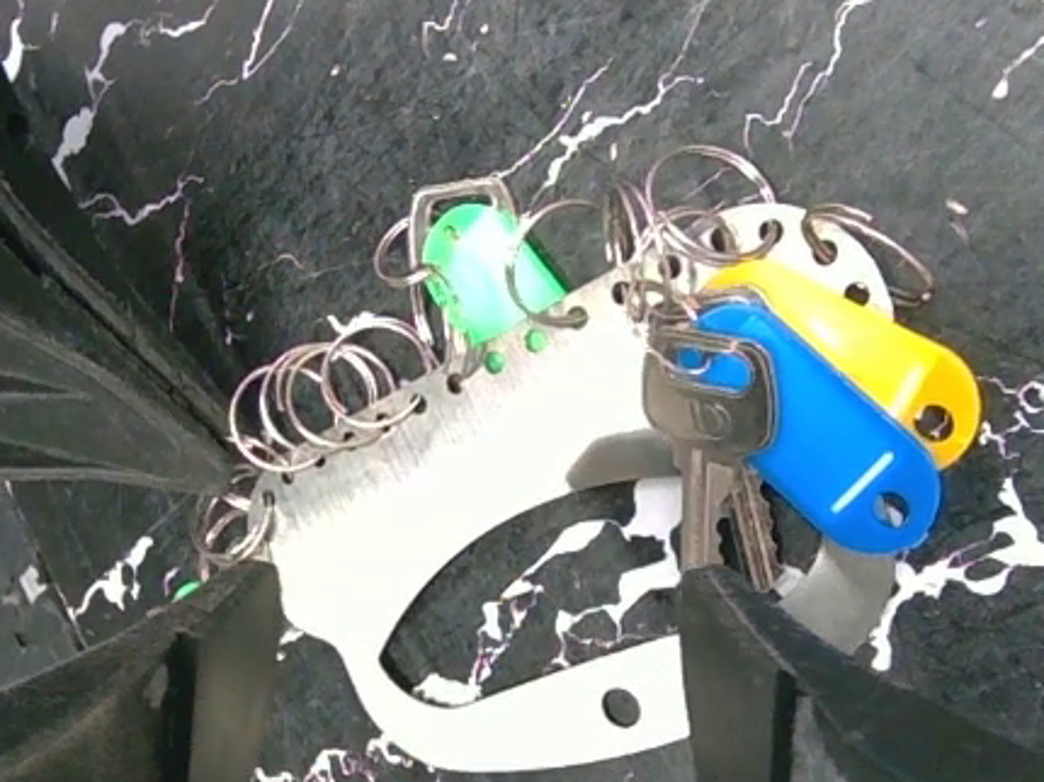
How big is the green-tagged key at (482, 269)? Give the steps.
Actual size ≈ 2.2 cm
Endpoints: (436, 301), (528, 238)
Size in the image = √((528 - 436)² + (301 - 238)²) = 112 px
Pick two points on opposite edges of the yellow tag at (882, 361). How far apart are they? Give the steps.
Actual size ≈ 4.3 cm
Endpoints: (747, 260), (978, 433)
Size in the image = √((978 - 747)² + (433 - 260)²) = 289 px
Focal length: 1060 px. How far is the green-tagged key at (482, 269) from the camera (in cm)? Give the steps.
Depth = focal length × actual size / size in the image = 1060 × 2.2 / 112 = 20.8 cm
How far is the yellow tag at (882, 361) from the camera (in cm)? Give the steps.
Depth = focal length × actual size / size in the image = 1060 × 4.3 / 289 = 15.8 cm
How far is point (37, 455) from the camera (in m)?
0.224
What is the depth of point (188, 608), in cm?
12.8
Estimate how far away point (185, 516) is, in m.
0.263
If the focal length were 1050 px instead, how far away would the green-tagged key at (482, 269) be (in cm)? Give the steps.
Depth = focal length × actual size / size in the image = 1050 × 2.2 / 112 = 20.6 cm
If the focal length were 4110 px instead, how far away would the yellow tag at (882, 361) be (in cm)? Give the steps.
Depth = focal length × actual size / size in the image = 4110 × 4.3 / 289 = 61.2 cm
